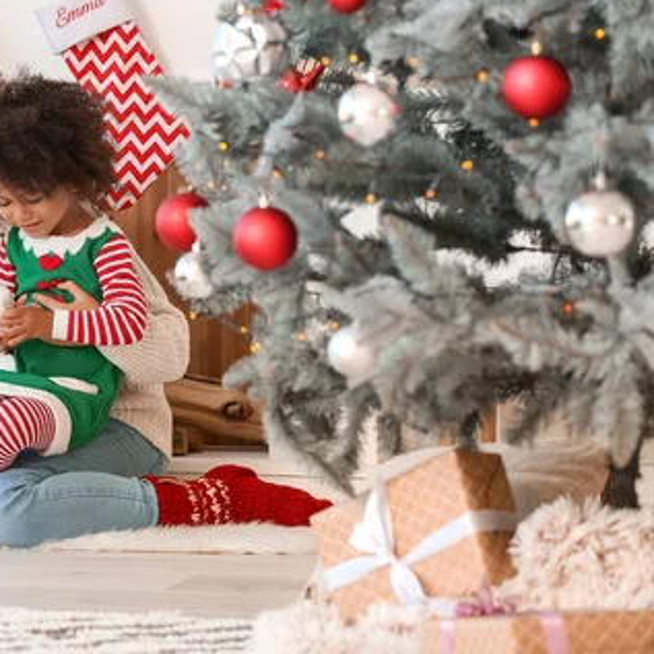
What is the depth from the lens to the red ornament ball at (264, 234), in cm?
266.8
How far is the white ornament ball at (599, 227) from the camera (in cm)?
244.5
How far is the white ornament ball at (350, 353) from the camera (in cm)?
256.9
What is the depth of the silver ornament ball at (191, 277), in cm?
286.7
